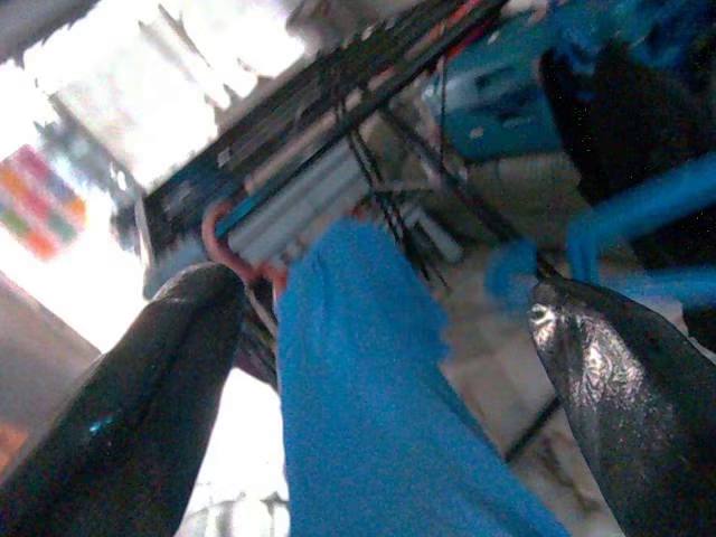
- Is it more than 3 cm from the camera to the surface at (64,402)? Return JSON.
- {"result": true}
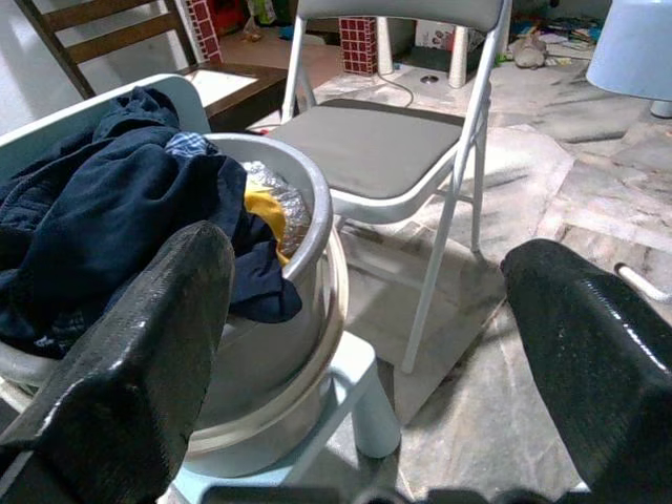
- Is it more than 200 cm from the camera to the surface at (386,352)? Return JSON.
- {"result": false}
